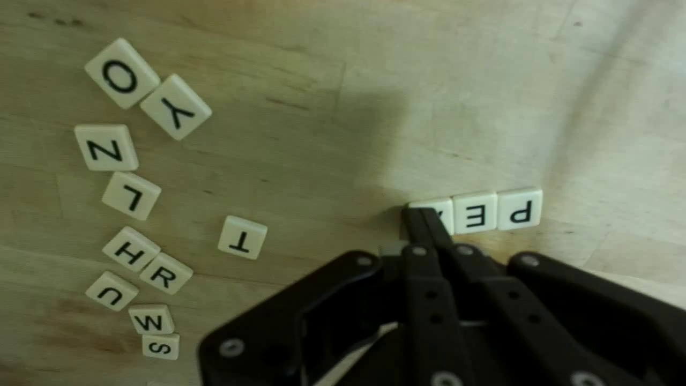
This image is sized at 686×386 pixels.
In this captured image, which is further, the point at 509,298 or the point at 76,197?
the point at 76,197

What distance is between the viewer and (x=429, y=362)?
7.3 cm

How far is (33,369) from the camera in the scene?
23.3cm

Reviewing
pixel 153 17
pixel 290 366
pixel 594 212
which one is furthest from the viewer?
pixel 594 212

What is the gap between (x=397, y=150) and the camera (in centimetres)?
15.9

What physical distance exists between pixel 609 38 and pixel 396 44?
0.242 feet

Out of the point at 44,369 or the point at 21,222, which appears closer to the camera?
the point at 21,222

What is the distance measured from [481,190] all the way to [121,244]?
0.161m

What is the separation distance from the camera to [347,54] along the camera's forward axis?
0.139m

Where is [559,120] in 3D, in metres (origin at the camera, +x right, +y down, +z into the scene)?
(0.082, -0.029, 0.152)

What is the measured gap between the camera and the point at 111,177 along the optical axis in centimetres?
16.4

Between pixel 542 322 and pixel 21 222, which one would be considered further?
pixel 21 222

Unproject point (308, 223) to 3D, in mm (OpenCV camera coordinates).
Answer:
(-17, 13, 177)

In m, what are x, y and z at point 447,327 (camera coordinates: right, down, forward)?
(0.022, 0.029, 0.085)

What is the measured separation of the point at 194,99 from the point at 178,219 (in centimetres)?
5.9

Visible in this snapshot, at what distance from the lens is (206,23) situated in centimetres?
13.3

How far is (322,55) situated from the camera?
0.455ft

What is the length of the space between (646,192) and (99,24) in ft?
0.733

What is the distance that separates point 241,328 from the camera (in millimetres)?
92

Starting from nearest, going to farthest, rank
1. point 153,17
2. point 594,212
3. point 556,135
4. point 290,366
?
point 290,366
point 153,17
point 556,135
point 594,212

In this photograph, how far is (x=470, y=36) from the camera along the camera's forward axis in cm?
13.6

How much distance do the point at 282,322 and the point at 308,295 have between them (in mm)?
12

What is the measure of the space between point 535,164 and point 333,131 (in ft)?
0.277
